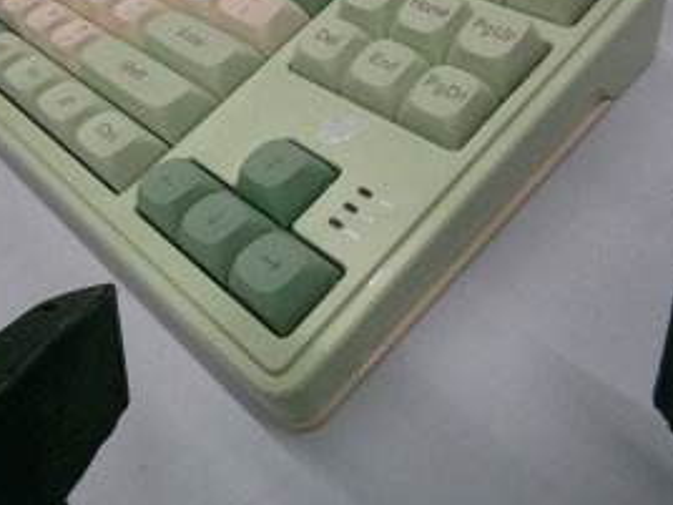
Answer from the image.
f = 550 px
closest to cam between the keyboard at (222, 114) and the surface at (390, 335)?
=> The surface at (390, 335)
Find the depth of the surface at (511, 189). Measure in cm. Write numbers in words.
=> Fourteen centimetres
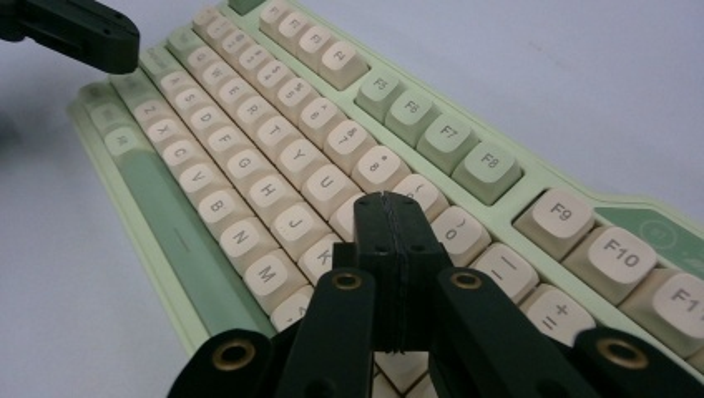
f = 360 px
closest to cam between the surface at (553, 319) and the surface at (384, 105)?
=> The surface at (553, 319)
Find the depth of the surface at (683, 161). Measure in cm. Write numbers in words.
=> Sixteen centimetres
